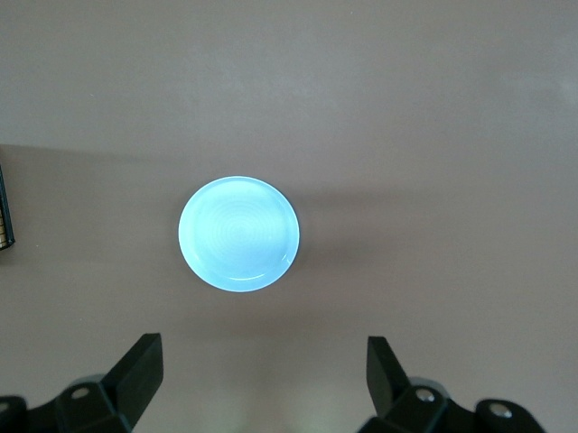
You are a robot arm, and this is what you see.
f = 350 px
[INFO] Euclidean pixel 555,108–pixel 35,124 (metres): 0.780
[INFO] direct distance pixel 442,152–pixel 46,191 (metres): 0.611
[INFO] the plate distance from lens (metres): 0.555
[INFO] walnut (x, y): Not in this picture
